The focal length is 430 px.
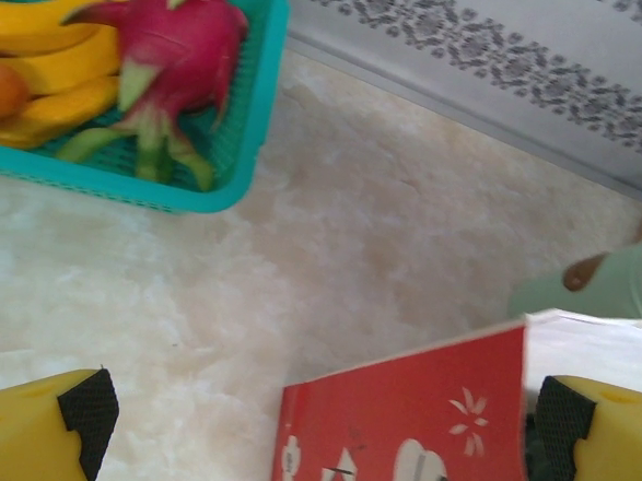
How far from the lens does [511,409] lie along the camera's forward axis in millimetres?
125

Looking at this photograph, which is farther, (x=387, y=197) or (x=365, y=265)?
(x=387, y=197)

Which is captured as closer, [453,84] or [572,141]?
[453,84]

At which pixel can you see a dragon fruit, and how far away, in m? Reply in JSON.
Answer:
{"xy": [178, 48], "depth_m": 0.319}

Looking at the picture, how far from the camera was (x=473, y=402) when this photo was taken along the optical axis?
5.58 inches

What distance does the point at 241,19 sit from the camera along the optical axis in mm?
372

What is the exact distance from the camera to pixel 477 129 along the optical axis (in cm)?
54.4

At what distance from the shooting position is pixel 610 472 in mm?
73

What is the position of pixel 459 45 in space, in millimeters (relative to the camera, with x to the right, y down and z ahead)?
(158, -222, 483)

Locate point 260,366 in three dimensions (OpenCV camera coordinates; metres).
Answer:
(-0.049, 0.104, 0.354)

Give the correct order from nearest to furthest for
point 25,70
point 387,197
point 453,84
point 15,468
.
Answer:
1. point 15,468
2. point 25,70
3. point 387,197
4. point 453,84

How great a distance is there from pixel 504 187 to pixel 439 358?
411 millimetres

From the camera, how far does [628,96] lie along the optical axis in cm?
50.2

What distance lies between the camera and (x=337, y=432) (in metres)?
0.23

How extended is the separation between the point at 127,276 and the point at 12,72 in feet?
0.55

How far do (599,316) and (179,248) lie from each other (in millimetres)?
359

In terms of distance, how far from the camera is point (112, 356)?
0.32m

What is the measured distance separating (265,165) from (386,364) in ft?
0.88
